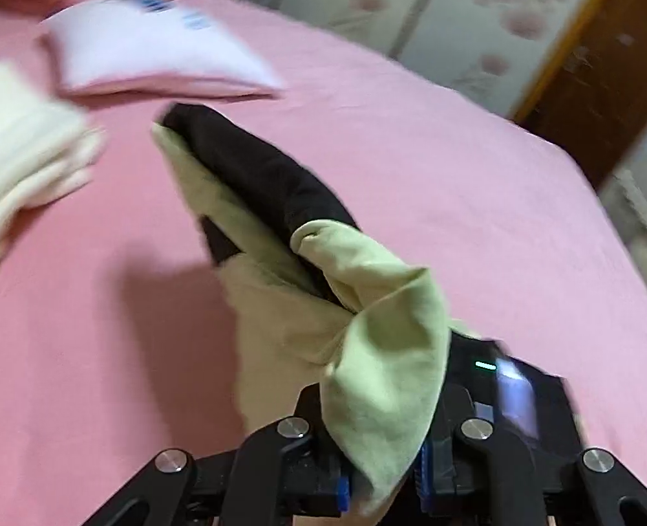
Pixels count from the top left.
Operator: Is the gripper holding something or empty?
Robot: Holding something
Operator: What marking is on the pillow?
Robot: The pillow has blue markings near its top edge.
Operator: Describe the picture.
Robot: A black gripper holds a pale green and black piece of fabric above a pink-covered bed, with a pillow and a white cloth item lying on it.
Operator: The pink bed located at (57,396) from the point located at (154,53), distance? A rough figure will do.
Robot: 614 millimeters
